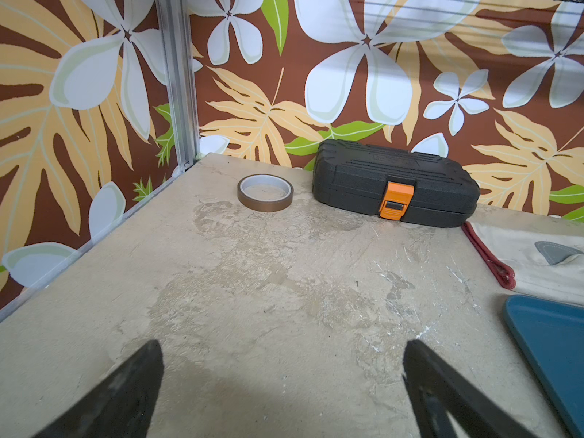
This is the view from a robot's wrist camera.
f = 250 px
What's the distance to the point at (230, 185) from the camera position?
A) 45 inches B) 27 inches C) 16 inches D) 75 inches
C
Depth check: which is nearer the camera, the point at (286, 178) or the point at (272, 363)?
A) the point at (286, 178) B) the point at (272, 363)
B
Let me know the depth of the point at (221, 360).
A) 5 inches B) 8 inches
B
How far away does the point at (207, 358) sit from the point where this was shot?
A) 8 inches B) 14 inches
A
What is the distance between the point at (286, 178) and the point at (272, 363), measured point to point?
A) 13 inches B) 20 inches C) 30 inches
A
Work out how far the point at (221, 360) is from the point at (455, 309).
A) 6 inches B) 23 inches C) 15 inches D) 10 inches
D
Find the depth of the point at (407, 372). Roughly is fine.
4 inches
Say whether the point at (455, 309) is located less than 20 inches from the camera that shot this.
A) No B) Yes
B
